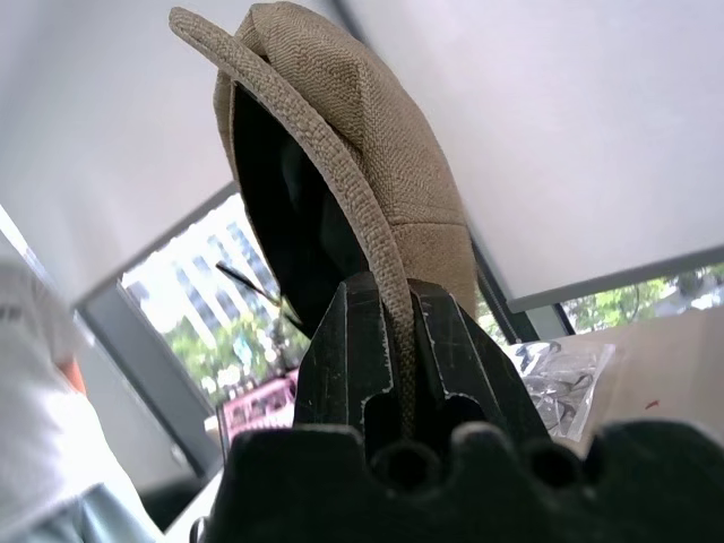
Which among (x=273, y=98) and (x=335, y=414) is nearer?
(x=335, y=414)

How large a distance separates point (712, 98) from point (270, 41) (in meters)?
0.702

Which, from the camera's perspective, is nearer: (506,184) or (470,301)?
(470,301)

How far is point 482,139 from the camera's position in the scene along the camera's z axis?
2.707 feet

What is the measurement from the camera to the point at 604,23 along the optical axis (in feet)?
2.030

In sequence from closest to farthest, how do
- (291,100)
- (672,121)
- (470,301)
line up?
1. (291,100)
2. (470,301)
3. (672,121)

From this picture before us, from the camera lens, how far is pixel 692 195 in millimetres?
659

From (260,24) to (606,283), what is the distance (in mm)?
843

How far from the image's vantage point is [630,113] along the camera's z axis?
2.157 ft

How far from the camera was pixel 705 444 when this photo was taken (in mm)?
56

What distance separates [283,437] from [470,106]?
0.841 m

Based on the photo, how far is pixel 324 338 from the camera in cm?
7.5

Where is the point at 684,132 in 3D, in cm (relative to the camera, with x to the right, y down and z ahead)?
(46.8, -19.4, 62.7)

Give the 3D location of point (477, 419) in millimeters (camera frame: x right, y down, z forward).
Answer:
(18, 23, 67)

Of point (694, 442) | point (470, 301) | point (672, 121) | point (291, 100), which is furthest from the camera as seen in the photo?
point (672, 121)

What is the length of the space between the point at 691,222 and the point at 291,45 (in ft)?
2.528

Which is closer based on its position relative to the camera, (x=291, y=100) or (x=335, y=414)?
(x=335, y=414)

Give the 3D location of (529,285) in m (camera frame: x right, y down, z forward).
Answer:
(0.357, 0.033, 0.913)

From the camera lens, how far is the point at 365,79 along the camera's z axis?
0.385 ft

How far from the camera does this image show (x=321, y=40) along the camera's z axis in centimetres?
12.2

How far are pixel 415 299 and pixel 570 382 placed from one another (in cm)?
52.2

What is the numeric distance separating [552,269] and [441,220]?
0.822 metres

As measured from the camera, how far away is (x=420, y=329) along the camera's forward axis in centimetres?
7.8
